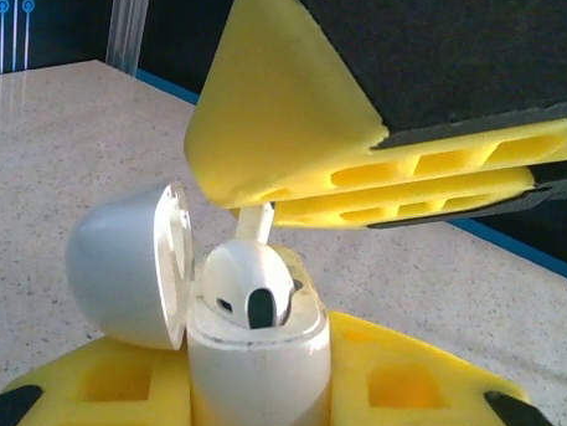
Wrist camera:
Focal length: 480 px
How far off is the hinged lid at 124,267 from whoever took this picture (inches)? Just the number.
2.4
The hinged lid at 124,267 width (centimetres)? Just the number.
1.9
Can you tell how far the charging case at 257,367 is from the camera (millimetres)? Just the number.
58
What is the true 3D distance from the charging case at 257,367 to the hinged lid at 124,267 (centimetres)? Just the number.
2.0
